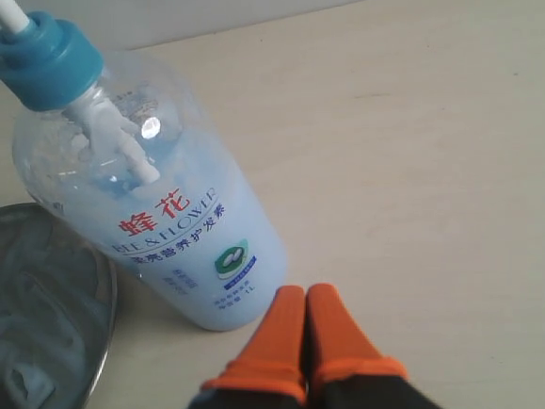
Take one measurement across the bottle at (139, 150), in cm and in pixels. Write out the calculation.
Actual size ≈ 8.3 cm
Endpoints: (77, 232), (188, 87)
Apparent size = √((188 - 77)² + (232 - 87)²) = 183 px
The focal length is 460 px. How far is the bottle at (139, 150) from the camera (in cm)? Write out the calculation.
Depth = focal length × actual size / apparent size = 460 × 8.3 / 183 = 20.9 cm
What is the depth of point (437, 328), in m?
0.289
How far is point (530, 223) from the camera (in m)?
0.312
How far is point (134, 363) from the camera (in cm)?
32.8
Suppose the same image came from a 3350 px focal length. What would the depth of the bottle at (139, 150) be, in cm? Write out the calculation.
Depth = focal length × actual size / apparent size = 3350 × 8.3 / 183 = 151.9 cm
